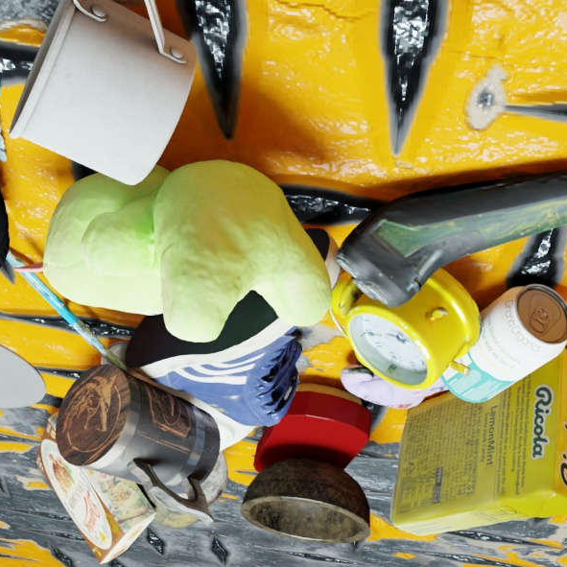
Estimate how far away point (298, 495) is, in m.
0.798
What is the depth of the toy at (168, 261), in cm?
52.4
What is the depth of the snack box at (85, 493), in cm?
95.2
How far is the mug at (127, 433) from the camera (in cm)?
68.5
